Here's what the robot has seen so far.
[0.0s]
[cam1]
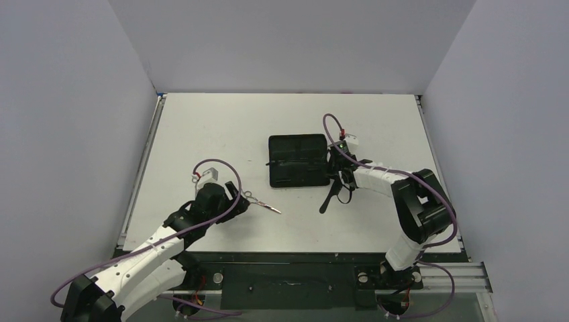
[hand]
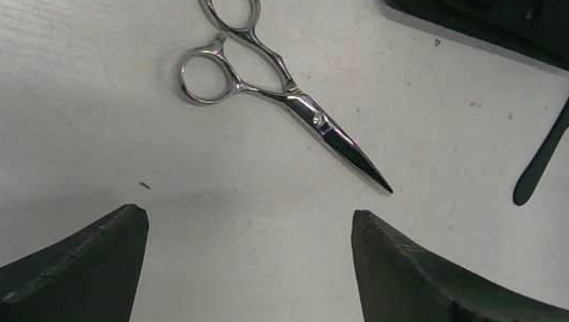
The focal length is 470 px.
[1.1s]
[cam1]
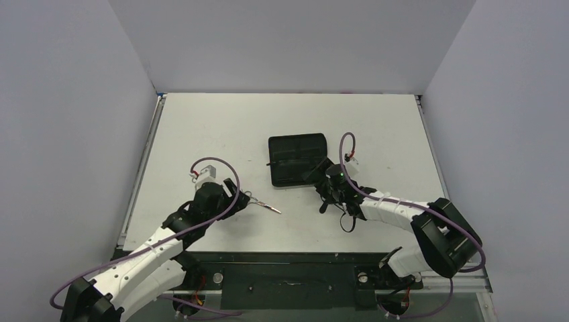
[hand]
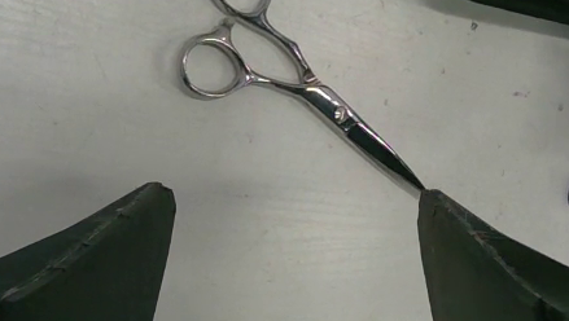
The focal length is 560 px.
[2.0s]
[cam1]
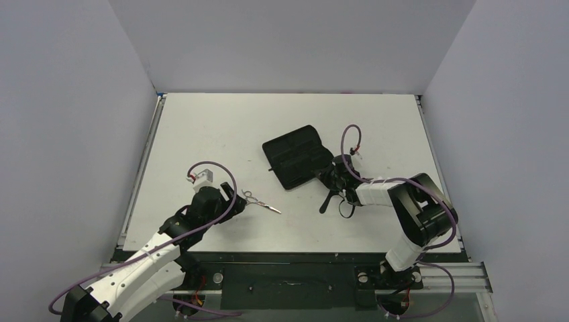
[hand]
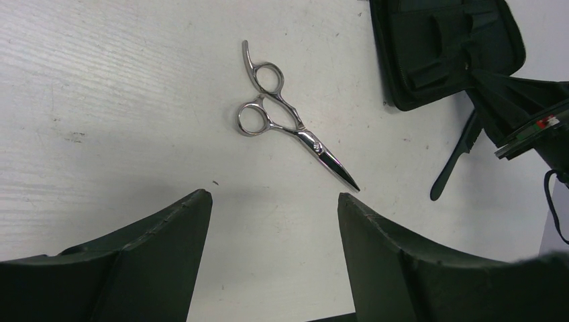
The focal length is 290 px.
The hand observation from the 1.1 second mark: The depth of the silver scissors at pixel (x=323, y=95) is 24.1cm.
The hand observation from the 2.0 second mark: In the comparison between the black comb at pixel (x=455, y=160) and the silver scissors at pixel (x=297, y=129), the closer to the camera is the silver scissors.
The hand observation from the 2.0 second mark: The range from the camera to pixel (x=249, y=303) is 23.7cm.
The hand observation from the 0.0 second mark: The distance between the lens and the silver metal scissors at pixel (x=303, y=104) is 22.9cm.
